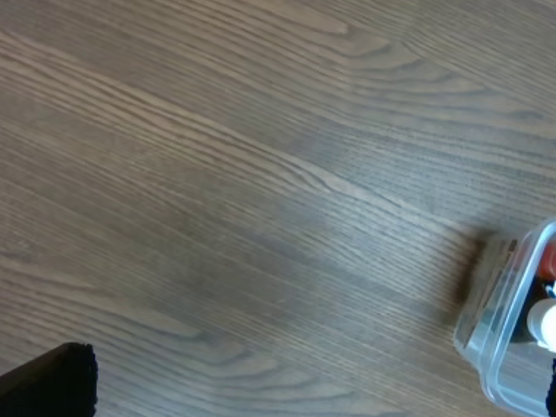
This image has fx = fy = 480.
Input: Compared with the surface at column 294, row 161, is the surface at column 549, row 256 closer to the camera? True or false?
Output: True
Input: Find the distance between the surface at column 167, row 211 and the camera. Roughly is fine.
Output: 40 centimetres
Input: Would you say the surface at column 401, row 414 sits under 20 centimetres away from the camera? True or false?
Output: False
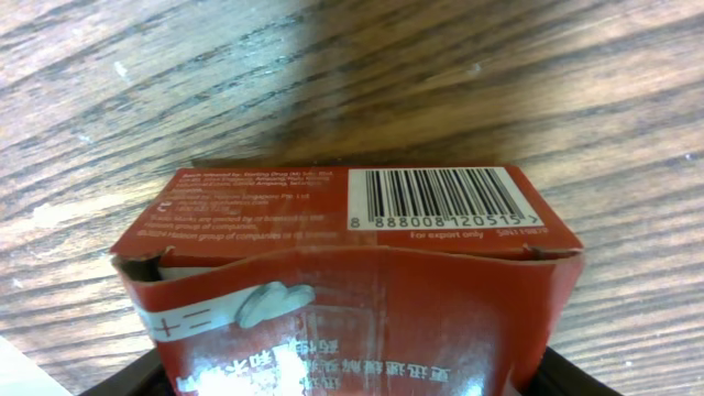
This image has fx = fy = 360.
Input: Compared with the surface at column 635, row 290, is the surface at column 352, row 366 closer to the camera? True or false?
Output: True
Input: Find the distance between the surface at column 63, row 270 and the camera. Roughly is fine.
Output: 10 centimetres
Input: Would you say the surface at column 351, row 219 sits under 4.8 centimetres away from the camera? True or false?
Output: False
